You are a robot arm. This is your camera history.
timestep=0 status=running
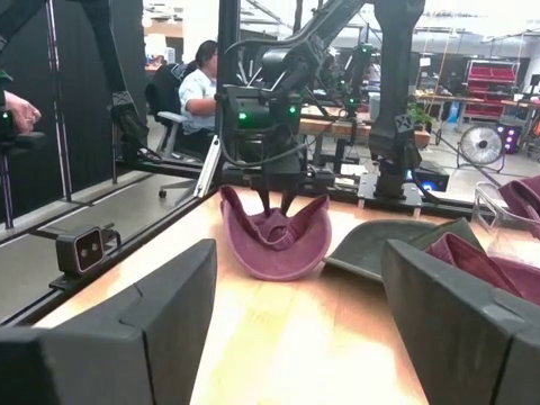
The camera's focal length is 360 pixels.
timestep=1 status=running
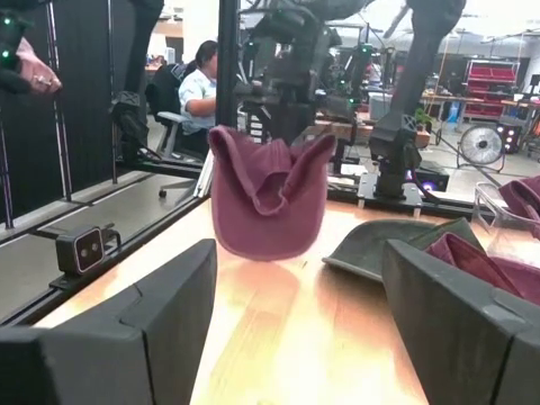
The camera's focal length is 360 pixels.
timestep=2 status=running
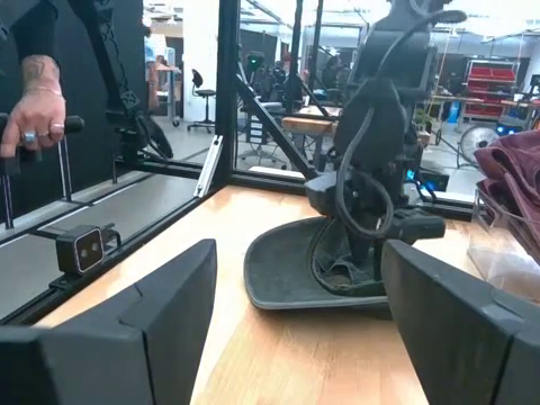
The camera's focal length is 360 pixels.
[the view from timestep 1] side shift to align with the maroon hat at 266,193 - Left by 0.7 cm.
